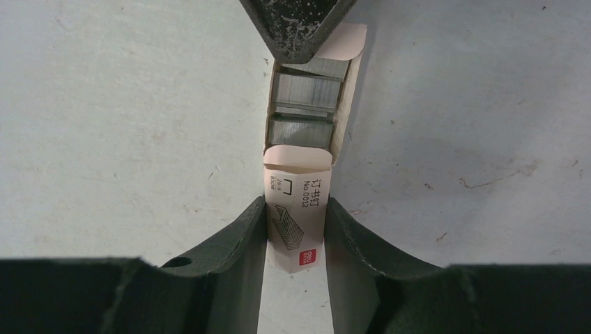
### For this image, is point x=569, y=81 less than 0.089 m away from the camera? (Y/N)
N

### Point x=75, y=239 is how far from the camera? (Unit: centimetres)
15.6 cm

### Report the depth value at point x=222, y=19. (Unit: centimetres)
11.2 cm

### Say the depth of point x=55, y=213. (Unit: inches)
5.8 in

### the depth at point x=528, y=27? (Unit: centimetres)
12.0 cm

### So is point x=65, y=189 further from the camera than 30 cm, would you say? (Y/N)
N

